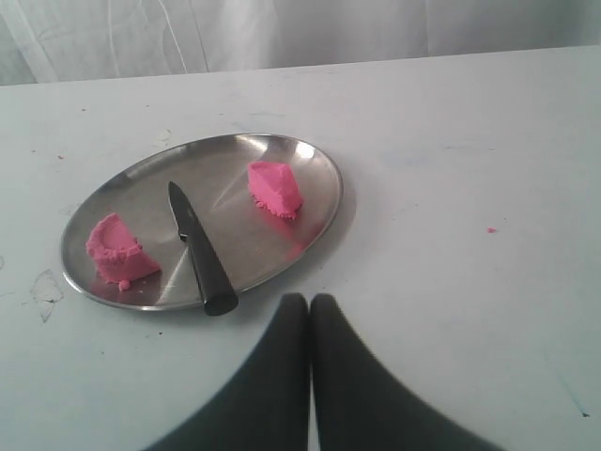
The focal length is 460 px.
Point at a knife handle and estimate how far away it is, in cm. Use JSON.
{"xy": [220, 298], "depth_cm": 31.7}
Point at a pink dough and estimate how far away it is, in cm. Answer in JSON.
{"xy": [272, 183], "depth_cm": 42.2}
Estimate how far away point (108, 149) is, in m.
0.617
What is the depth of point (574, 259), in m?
0.326
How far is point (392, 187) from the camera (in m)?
0.435
